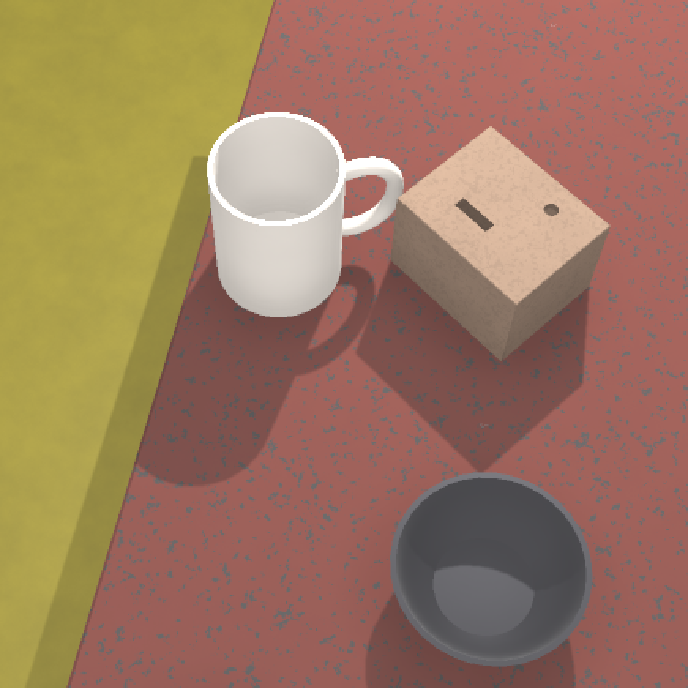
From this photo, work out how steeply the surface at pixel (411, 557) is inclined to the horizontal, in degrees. 57
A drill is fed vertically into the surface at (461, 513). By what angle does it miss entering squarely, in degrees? 52
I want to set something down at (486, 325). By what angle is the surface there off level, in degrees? 90
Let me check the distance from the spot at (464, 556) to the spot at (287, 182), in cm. 23.9
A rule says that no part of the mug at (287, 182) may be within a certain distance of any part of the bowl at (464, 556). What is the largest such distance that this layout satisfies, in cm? 14.0
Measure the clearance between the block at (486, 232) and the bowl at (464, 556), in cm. 8.5
